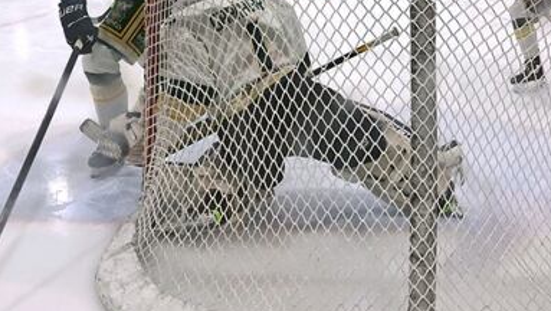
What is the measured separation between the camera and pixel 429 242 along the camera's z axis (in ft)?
5.74

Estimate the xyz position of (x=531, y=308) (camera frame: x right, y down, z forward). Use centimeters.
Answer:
(56, 34, 188)

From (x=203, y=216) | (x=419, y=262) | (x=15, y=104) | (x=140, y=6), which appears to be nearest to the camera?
(x=419, y=262)

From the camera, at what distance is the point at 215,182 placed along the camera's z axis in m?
2.00

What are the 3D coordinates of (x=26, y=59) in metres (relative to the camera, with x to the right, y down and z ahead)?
(-1.19, -0.45, 3.60)

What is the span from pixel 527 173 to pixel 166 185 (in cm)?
117

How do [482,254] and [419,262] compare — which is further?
[482,254]

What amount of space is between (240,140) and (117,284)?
19.2 inches

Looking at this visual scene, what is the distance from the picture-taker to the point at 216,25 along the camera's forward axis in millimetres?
1943

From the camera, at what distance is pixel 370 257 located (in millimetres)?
2042

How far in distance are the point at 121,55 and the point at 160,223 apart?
0.69 meters

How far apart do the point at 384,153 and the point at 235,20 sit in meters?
0.49

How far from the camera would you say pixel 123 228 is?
6.59 feet

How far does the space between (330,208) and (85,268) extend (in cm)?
73

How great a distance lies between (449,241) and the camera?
2138 millimetres

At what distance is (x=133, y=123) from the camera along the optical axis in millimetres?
2451

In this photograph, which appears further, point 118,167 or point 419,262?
point 118,167

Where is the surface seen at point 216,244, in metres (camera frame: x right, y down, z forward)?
(-0.15, 0.23, 2.02)

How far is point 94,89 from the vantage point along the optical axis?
2.54 metres

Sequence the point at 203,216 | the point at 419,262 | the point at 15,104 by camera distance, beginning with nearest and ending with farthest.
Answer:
the point at 419,262, the point at 203,216, the point at 15,104

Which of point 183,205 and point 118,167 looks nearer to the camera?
point 183,205

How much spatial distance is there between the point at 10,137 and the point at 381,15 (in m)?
1.46

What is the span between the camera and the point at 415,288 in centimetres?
170
